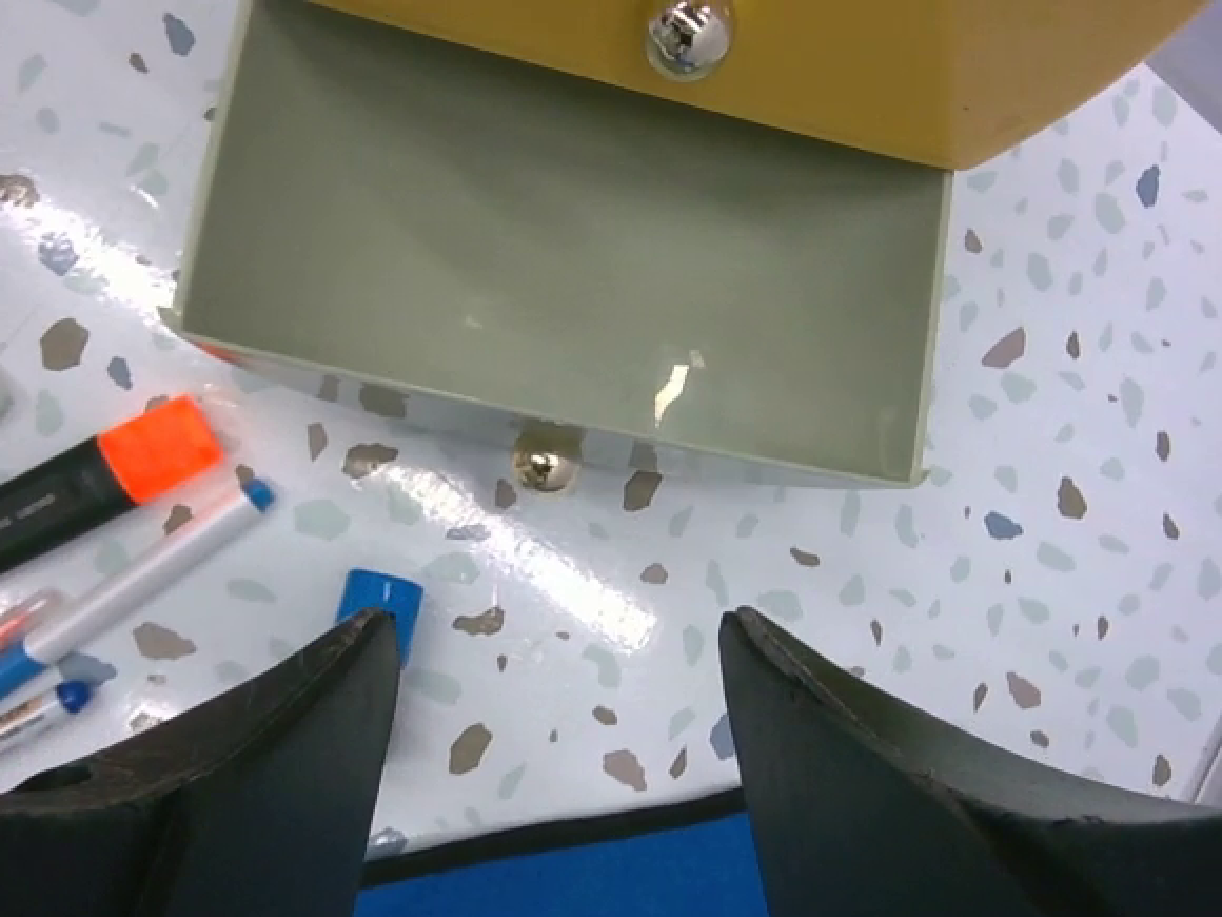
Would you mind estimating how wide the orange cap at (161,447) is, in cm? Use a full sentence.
The estimated width of the orange cap at (161,447) is 3.4 centimeters.
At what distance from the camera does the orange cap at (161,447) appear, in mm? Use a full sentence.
The range from the camera to the orange cap at (161,447) is 277 millimeters.
